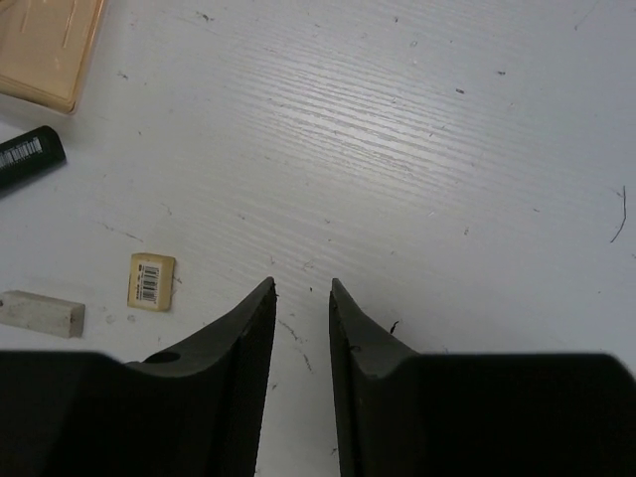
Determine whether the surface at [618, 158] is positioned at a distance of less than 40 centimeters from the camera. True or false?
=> True.
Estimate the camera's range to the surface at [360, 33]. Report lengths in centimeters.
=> 21.0 centimeters.
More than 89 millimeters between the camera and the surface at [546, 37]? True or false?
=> True.
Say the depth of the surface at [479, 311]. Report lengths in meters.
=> 0.208 meters.
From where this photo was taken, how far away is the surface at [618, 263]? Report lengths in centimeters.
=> 19.5 centimeters.
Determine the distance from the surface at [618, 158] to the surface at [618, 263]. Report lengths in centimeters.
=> 5.3 centimeters.
